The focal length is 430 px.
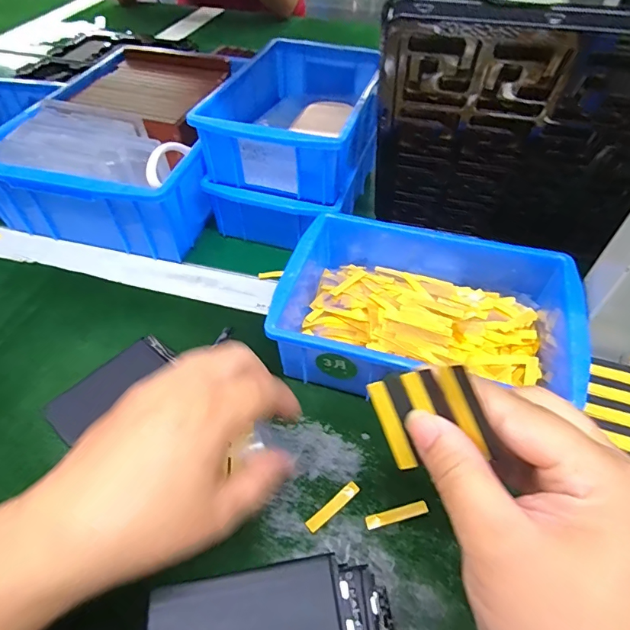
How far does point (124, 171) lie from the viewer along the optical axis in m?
0.421

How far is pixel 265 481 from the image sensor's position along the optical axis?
0.206m

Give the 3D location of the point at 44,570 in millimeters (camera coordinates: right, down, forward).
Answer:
(-98, 92, 156)

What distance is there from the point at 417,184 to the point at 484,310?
0.122m

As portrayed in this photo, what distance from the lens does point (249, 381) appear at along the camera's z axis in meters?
0.209

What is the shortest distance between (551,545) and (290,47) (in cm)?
49.5

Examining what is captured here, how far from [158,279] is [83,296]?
0.207 feet

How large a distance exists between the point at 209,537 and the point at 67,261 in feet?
1.075

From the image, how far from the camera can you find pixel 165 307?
0.367m

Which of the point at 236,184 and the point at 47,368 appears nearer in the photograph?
the point at 47,368

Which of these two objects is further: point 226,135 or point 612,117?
point 226,135

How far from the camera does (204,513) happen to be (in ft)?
0.596

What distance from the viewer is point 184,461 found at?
17.6 cm

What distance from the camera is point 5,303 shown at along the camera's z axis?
0.371 m

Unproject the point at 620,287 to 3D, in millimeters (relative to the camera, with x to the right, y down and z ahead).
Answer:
(183, -17, 258)

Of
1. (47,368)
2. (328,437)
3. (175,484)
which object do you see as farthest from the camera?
(47,368)

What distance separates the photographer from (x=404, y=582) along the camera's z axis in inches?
9.52

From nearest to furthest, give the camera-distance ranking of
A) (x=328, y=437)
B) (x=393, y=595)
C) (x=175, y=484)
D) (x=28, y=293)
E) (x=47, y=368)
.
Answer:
1. (x=175, y=484)
2. (x=393, y=595)
3. (x=328, y=437)
4. (x=47, y=368)
5. (x=28, y=293)

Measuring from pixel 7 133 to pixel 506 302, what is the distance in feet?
1.594

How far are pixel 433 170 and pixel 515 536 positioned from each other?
0.284m

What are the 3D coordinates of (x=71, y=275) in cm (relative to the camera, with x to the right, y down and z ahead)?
(-22.2, -3.6, 39.3)

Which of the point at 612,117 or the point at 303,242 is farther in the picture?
the point at 303,242

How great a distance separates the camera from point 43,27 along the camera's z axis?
0.877 m
